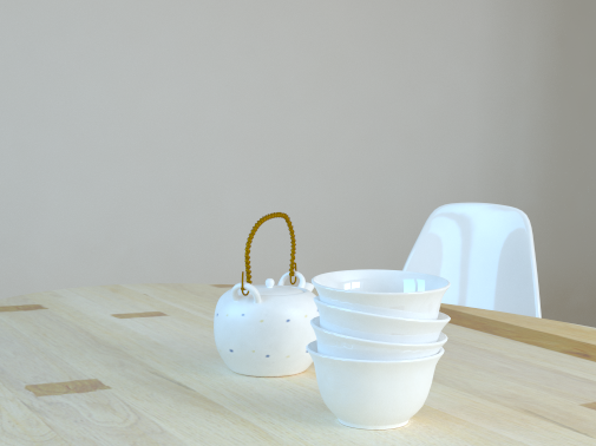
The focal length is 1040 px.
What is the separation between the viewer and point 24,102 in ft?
14.3

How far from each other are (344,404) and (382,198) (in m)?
4.12

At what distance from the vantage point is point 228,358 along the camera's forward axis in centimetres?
137

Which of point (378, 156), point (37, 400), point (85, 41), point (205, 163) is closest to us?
point (37, 400)

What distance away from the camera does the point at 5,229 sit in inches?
172

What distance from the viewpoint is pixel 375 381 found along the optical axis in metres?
1.08

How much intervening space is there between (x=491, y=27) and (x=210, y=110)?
1642mm

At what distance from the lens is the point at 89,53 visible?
4466 mm

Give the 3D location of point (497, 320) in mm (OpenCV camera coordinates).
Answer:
(355, 174, 1839)

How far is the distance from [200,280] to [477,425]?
3692 millimetres

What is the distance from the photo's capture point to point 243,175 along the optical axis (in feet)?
15.9

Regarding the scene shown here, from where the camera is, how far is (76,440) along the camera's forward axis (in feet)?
3.50

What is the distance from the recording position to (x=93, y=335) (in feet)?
5.40

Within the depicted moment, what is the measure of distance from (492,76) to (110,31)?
6.71ft

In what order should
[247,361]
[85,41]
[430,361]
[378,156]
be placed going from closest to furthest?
[430,361], [247,361], [85,41], [378,156]

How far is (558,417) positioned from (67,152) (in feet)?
11.7

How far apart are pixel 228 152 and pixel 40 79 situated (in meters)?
0.88

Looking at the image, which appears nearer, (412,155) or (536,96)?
(412,155)

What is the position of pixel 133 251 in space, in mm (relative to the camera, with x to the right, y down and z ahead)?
(-710, 127, 4620)

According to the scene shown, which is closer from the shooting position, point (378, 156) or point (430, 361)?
point (430, 361)

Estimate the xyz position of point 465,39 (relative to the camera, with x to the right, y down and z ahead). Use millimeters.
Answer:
(865, -946, 5344)

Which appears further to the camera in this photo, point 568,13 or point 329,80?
point 568,13

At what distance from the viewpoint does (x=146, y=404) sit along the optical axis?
122 cm
